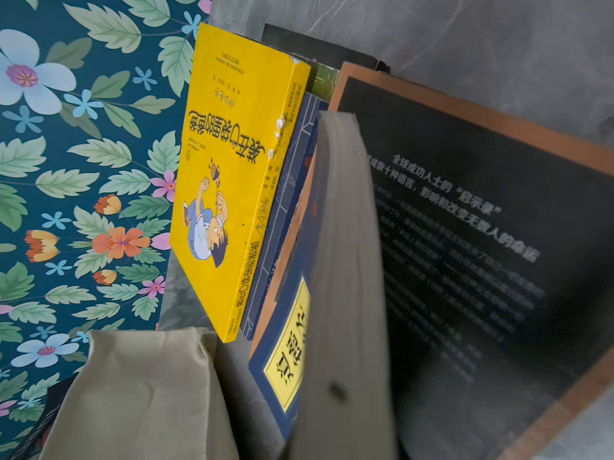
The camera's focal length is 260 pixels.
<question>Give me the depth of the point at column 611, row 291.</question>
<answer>~6.4 centimetres</answer>
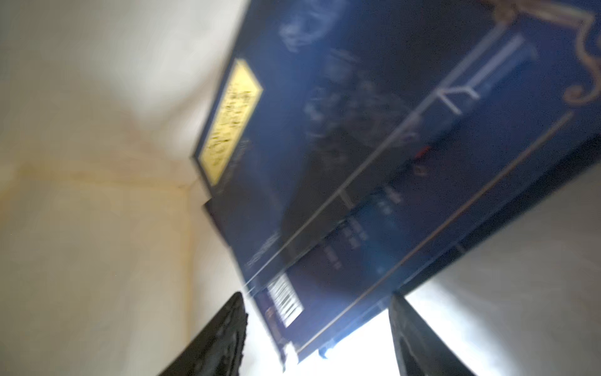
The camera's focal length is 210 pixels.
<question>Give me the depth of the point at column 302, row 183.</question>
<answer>~11.1 centimetres</answer>
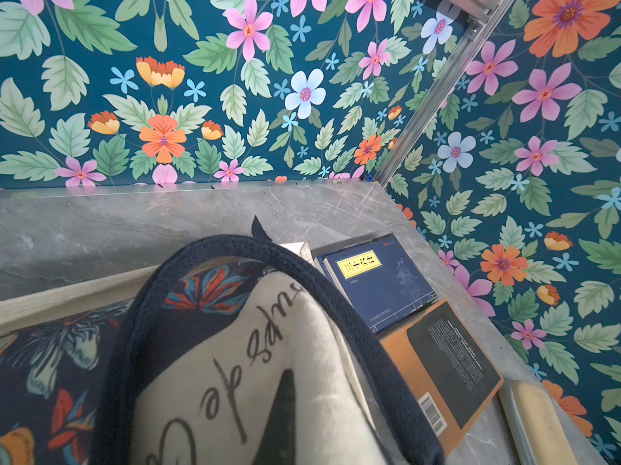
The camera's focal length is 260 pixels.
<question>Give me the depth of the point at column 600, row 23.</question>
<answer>~42.7 centimetres</answer>
